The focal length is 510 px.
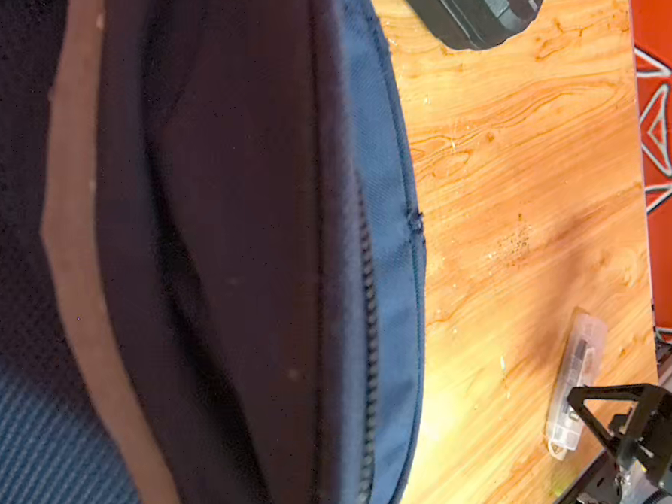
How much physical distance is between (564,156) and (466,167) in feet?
0.483

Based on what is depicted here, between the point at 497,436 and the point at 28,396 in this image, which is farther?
the point at 497,436

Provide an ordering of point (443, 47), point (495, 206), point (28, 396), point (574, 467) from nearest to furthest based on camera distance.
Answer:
point (28, 396), point (443, 47), point (495, 206), point (574, 467)

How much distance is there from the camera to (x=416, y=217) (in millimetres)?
223

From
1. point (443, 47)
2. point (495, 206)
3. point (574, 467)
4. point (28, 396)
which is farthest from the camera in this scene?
point (574, 467)

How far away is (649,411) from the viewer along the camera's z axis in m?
0.407

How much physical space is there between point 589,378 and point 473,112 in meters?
0.312

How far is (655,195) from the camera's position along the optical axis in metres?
0.689

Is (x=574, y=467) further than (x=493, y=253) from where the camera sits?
Yes

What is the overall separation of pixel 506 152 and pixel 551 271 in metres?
0.132

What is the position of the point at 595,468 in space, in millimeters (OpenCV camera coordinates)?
(296, 231, 584)

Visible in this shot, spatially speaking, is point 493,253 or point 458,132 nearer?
point 458,132

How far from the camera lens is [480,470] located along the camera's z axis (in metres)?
0.464

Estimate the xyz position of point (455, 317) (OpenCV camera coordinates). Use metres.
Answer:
(0.101, 0.051, 0.428)

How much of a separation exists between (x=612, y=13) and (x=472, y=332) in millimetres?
364

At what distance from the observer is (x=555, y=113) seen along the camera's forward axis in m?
0.492

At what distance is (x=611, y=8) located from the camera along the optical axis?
0.539m

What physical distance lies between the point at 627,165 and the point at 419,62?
0.341 m

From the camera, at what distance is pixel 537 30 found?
46.5 centimetres

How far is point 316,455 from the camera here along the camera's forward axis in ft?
0.243

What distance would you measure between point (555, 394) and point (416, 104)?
0.327 metres

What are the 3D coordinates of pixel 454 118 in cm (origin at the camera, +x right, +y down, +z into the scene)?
(9.5, -10.0, 40.8)

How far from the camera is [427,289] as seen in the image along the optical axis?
0.406m
